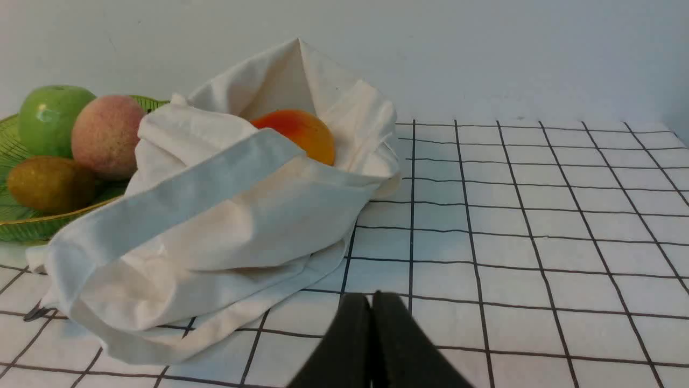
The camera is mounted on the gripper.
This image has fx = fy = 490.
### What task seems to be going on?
Moving fruit with a cloth bag

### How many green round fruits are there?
There is one green round fruit.

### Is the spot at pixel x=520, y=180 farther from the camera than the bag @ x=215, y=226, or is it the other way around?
The spot at pixel x=520, y=180 is the farther one.

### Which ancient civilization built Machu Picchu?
The Inca

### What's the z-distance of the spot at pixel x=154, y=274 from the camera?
Close to 36.5 cm.

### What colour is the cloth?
The cloth is white.

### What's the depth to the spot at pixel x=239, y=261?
Looks like 31.5 cm.

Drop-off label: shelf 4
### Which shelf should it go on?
Shelf 4

